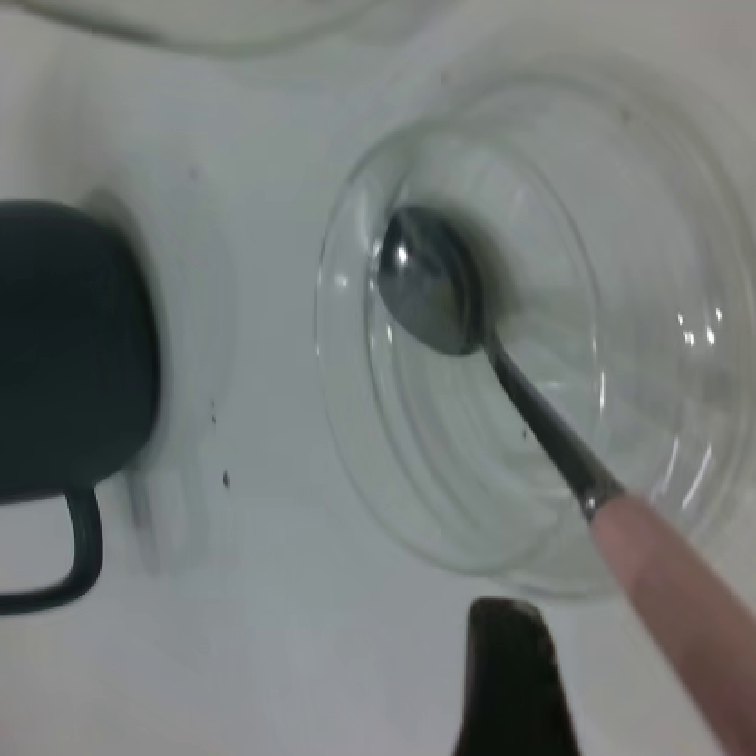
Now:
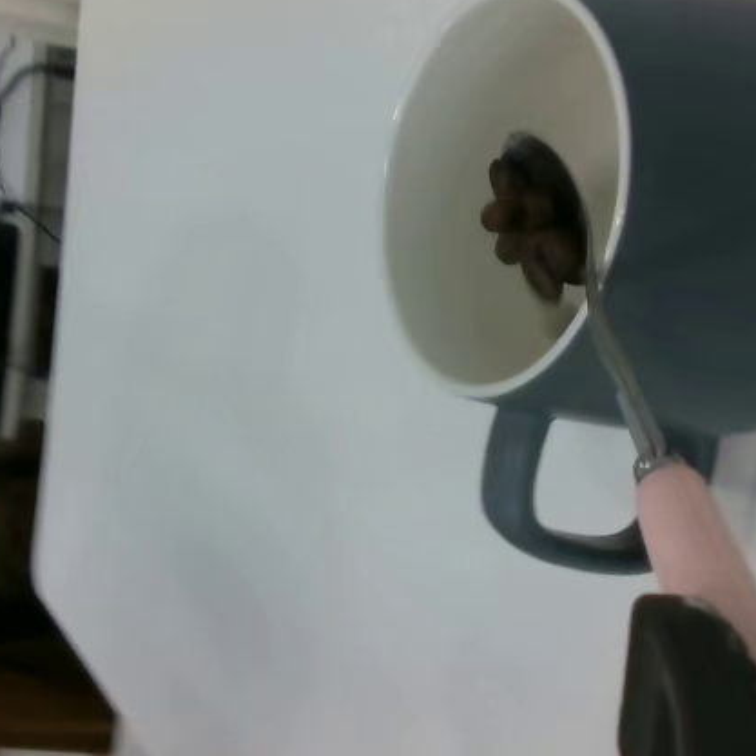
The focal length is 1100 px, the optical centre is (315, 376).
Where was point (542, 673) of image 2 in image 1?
[123, 721]
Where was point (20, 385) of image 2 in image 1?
out of view
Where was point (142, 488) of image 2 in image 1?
out of view
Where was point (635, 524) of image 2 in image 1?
[77, 573]
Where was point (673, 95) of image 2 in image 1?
out of view
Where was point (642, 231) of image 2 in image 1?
out of view
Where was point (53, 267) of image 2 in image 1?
out of view
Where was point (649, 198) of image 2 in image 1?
out of view
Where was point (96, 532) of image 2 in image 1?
out of view
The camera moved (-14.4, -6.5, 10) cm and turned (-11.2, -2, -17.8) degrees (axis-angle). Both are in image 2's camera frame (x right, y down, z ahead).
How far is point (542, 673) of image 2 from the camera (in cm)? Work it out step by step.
Same point in image 1: (123, 721)
Lens distortion: small
Corrected for the turn = (123, 721) rotated by (11.2, 2, 17.8) degrees = (108, 432)
Parallax in x = 108 − 542 = -434 px
Pixels from centre = 108 − 315 = -207 px
Depth = (focal length × move right − pixels from centre × move ahead) ÷ parallax = (1100 × (-14.4) − (-207) × 10) ÷ (-434) = (-15840 − (-2070)) ÷ (-434) = -13770 ÷ (-434) = 31.7 cm
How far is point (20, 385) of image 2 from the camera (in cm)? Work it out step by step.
Same point in image 1: out of view, so can't triangulate
Estimated depth ≈ 117.1 cm
